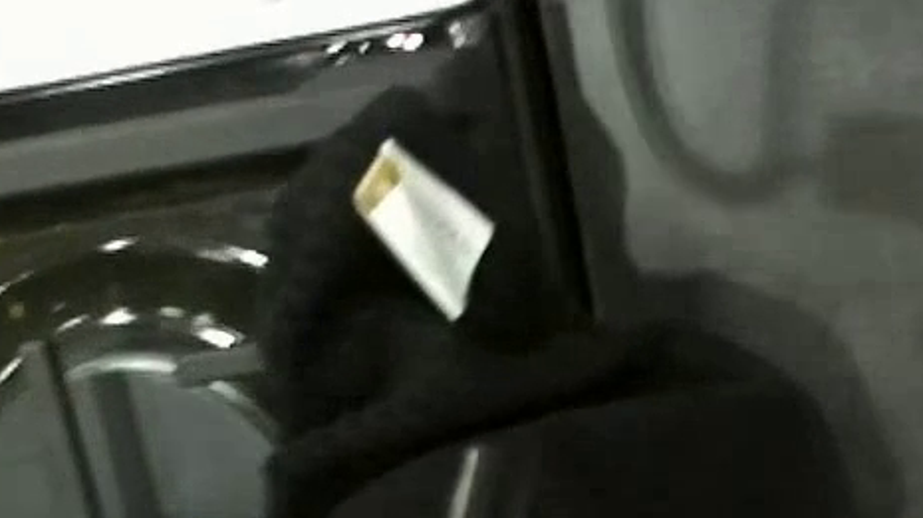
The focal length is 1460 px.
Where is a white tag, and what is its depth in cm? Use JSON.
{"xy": [417, 209], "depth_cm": 36.6}
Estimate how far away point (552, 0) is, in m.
0.47
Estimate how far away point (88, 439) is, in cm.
43.0
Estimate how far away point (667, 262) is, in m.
0.49
